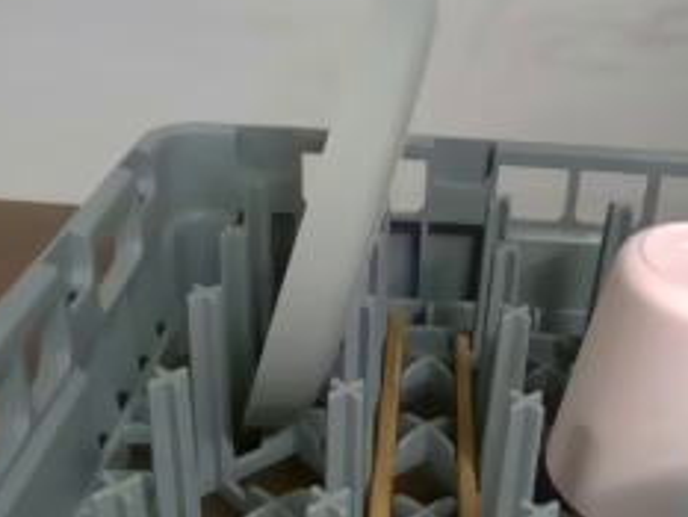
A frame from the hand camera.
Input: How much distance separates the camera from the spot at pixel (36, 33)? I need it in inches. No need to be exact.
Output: 24 in
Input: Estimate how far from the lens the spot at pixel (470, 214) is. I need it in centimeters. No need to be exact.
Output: 48 cm
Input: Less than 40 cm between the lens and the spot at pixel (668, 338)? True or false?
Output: True
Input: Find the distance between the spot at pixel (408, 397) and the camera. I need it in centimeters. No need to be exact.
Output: 42 cm
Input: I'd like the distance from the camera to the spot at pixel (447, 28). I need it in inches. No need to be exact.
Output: 23 in
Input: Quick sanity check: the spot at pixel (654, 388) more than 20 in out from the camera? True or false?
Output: False
